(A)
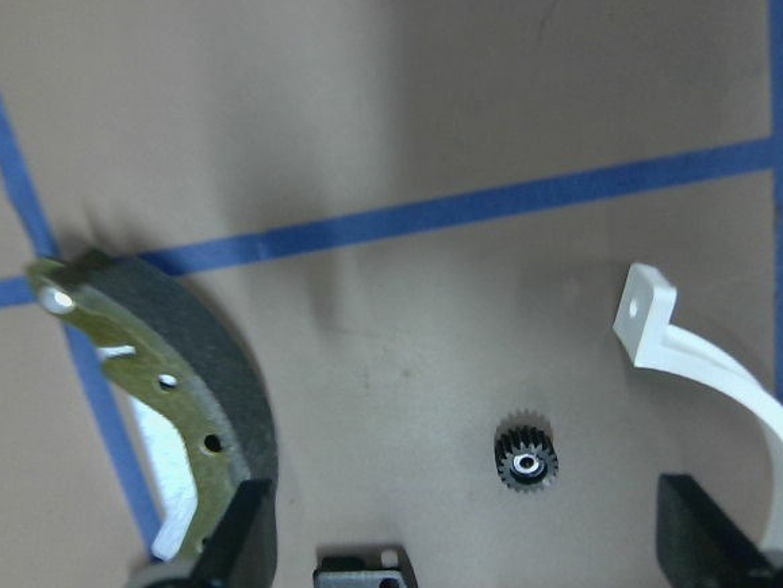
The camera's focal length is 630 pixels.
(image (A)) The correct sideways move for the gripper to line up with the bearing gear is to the right.
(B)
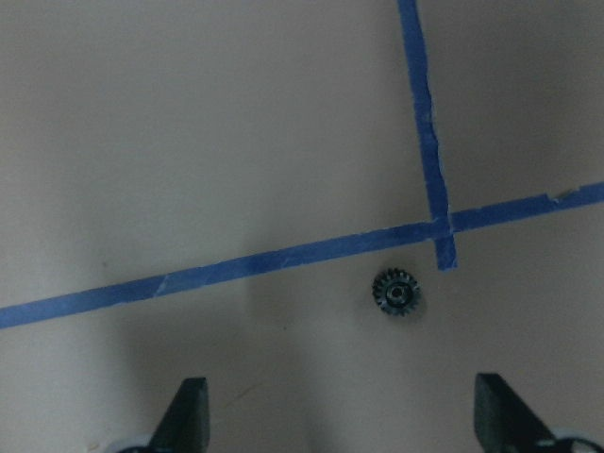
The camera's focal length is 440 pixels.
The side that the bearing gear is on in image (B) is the right.
